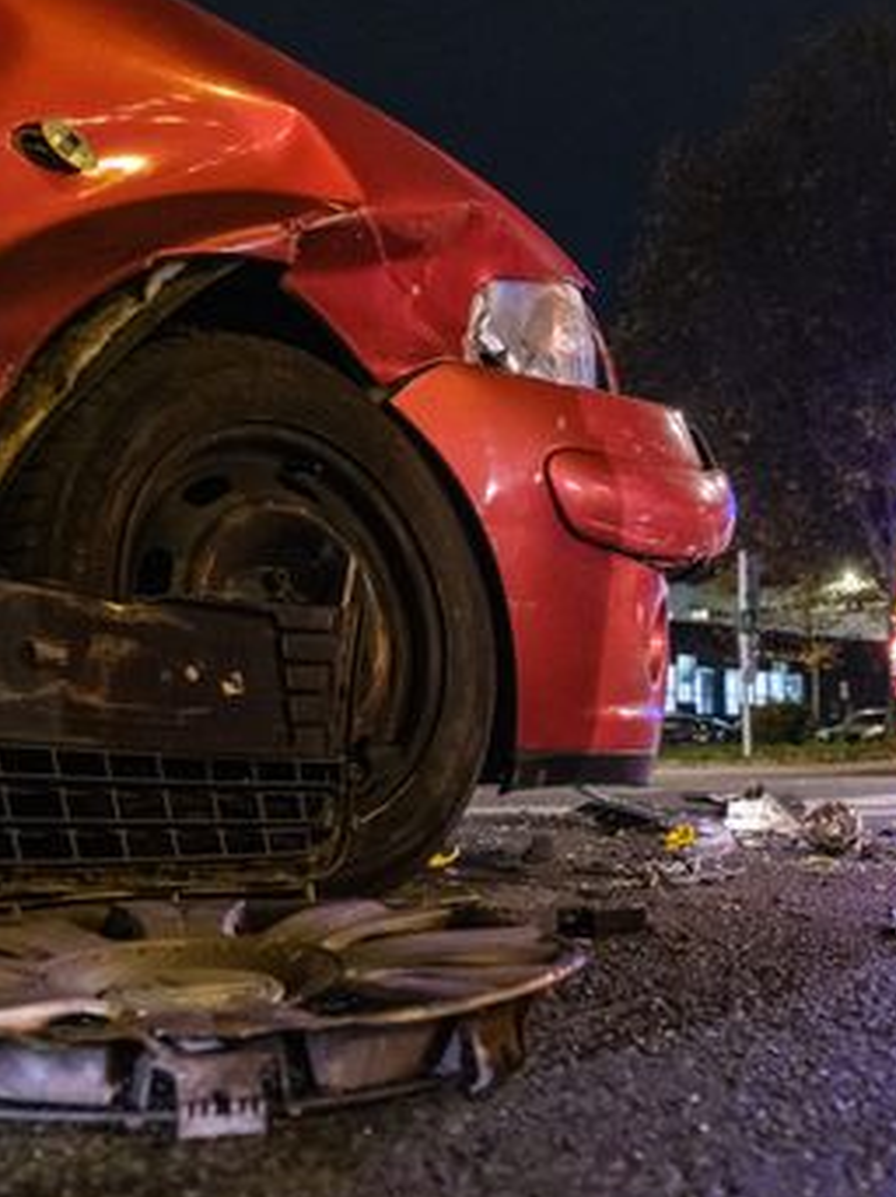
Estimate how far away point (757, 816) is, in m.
4.957
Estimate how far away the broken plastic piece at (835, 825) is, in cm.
453.9
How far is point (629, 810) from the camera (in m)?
4.959
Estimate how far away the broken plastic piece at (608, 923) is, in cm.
266.7
